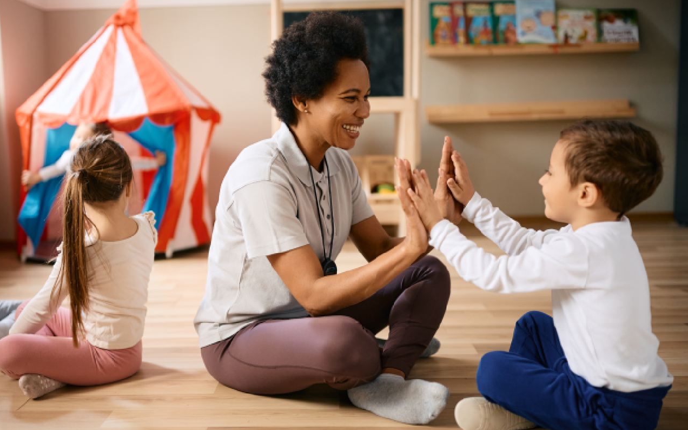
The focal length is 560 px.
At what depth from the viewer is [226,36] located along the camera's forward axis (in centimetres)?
375

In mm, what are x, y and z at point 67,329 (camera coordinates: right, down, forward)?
(-719, 297, 1446)

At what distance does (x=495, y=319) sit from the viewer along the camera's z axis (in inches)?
74.1

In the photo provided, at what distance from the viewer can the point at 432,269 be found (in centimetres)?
143

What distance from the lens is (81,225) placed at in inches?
49.9

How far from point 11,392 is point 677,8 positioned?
4.24 meters

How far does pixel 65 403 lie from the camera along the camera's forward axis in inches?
50.5

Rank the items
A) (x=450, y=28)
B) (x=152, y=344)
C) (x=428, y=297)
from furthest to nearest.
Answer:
(x=450, y=28)
(x=152, y=344)
(x=428, y=297)

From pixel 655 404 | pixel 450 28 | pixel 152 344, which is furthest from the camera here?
pixel 450 28

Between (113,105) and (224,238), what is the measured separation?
192cm

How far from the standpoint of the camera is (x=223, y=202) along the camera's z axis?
1.25 metres

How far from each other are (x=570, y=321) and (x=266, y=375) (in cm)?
64

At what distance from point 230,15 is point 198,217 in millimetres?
1471

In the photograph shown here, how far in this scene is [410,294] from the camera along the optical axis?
1392 millimetres

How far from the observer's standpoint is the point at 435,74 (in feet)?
12.4

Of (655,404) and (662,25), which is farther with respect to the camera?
(662,25)

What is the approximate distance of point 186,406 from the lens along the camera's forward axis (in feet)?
4.17

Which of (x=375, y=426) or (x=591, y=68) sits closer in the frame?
(x=375, y=426)

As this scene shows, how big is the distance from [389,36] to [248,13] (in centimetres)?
98

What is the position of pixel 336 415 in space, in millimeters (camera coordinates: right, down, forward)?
(-16, 440, 1221)

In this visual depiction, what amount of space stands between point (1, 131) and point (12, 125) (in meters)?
0.08

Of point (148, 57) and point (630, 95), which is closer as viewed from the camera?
point (148, 57)

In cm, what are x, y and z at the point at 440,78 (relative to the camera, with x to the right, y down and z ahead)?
(65, -92, 377)
